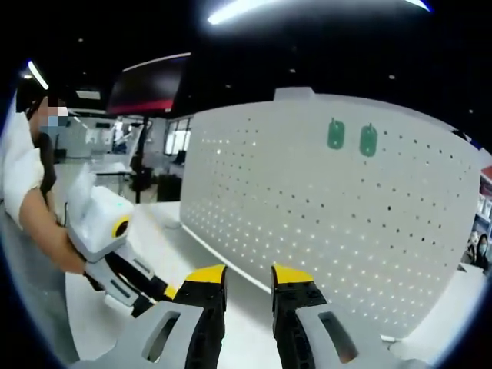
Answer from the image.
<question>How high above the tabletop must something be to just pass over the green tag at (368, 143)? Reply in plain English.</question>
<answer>Measured up from the tabletop, the highest point of the green tag at (368, 143) is at 0.334 m.</answer>
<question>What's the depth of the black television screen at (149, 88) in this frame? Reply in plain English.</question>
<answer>The black television screen at (149, 88) lies at roughly 0.602 m from the camera.</answer>
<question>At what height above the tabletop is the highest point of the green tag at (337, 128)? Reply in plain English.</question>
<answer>Measured up from the tabletop, the highest point of the green tag at (337, 128) is at 0.332 m.</answer>
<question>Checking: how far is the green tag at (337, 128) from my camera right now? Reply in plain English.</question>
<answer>From the viewpoint of this photo, the green tag at (337, 128) is 0.207 m away.</answer>
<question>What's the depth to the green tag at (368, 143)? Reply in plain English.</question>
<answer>Seen from the camera, the green tag at (368, 143) lies at a depth of 0.178 m.</answer>
